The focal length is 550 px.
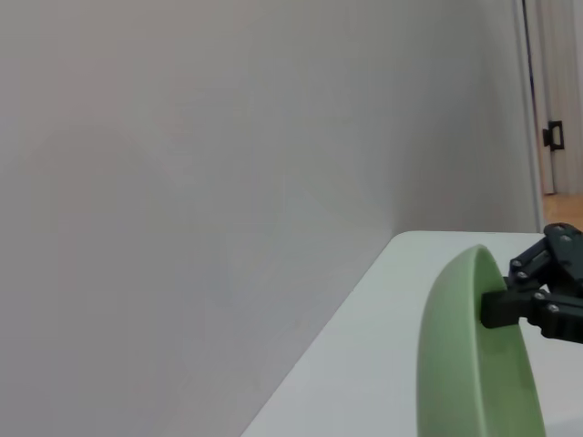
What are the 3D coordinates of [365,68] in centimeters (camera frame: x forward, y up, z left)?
(72.0, 19.7, -10.4)

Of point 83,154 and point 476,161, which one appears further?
point 476,161

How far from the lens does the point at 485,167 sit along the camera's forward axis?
1.161m

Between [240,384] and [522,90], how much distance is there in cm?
118.9

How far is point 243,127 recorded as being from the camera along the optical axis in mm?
521

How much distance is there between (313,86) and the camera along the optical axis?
61.8 cm

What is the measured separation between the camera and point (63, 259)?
1.220 ft

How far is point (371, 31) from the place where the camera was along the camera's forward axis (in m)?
0.730

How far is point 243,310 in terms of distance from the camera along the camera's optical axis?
0.525 meters

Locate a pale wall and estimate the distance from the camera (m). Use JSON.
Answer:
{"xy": [183, 182], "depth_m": 0.459}

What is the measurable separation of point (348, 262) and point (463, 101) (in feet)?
1.671

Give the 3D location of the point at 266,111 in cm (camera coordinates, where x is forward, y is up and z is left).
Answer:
(54.8, 10.8, 1.9)

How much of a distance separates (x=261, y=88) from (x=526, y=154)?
1.119 metres

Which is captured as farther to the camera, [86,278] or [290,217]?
[290,217]

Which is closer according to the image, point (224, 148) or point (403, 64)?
point (224, 148)

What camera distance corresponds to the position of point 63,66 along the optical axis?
0.369 meters

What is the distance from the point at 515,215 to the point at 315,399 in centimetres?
99.5

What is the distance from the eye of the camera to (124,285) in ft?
1.353
